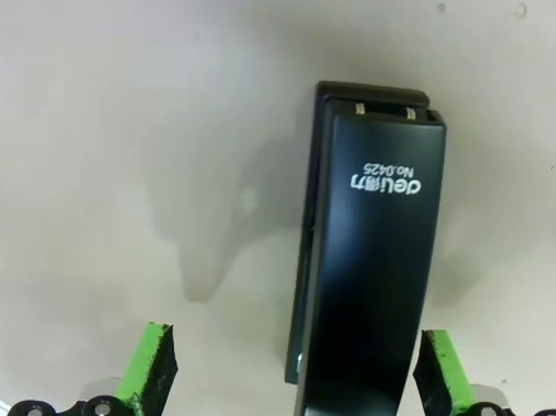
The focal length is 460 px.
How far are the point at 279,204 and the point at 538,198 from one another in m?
0.091

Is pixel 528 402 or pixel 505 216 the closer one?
pixel 505 216

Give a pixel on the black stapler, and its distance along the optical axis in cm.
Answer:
(370, 289), 10.8 cm

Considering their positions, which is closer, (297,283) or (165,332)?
(165,332)

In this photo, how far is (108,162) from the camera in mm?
144

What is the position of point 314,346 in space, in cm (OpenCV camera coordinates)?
(0.9, 3.5, 11.2)

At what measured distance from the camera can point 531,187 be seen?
0.140 metres

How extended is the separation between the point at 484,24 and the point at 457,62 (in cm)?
1.4

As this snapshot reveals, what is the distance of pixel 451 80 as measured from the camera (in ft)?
0.413

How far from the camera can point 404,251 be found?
0.347 feet

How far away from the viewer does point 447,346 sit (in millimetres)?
123

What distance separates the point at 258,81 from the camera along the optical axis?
129mm

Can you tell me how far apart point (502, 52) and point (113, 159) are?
0.127 meters

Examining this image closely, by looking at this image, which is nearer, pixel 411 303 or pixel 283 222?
pixel 411 303

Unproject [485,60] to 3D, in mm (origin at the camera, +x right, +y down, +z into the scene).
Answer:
(62, -44, 122)

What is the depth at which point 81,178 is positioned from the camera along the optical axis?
0.147 m

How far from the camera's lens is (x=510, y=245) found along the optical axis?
15.1cm
